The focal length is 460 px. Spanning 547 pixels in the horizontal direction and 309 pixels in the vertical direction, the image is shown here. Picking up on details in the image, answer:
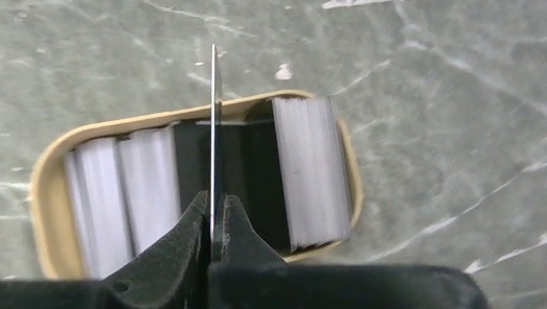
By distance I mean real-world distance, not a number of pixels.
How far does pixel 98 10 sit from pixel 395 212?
0.257 metres

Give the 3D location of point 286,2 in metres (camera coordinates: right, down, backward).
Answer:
(0.009, -0.115, -0.344)

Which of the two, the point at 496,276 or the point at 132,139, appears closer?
the point at 132,139

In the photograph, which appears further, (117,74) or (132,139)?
(117,74)

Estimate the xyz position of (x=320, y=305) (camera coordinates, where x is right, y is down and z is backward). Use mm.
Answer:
(3, 11, -33)

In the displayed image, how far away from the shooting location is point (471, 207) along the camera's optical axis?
36.7 cm

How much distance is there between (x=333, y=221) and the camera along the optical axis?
10.46 inches

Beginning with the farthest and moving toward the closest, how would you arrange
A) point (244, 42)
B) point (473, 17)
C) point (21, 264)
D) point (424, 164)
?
point (473, 17)
point (424, 164)
point (244, 42)
point (21, 264)

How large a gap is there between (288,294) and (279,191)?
0.232 meters

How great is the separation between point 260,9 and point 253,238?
0.268 meters

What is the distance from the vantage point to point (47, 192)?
25.9 centimetres

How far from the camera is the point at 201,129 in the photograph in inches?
10.96

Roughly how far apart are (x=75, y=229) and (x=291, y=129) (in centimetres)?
14.3

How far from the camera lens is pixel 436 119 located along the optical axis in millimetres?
369

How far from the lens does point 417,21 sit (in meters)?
0.379

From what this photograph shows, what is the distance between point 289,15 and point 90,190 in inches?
7.58

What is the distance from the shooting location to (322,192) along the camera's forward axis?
26.9 centimetres

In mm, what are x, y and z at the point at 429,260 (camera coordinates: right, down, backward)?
(115, 79, -348)

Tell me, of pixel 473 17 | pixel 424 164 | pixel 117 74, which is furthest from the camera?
pixel 473 17

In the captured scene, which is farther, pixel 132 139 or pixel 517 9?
pixel 517 9

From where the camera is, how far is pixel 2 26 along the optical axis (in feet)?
0.910

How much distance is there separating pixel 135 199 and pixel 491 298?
10.93 inches

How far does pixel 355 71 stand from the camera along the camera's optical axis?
353mm
